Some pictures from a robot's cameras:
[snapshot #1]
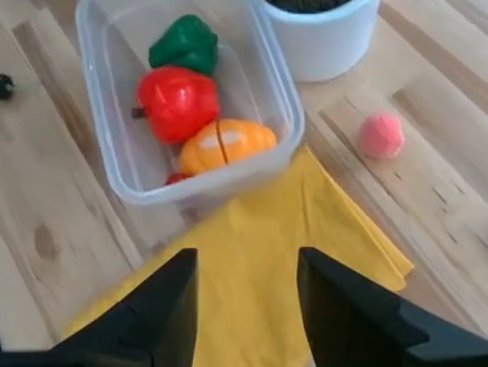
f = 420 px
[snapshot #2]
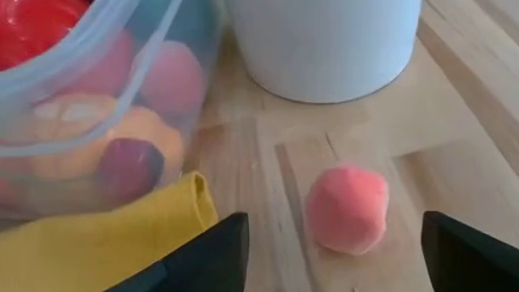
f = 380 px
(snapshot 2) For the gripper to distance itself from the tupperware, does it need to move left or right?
Right.
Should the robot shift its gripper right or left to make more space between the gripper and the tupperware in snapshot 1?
Right.
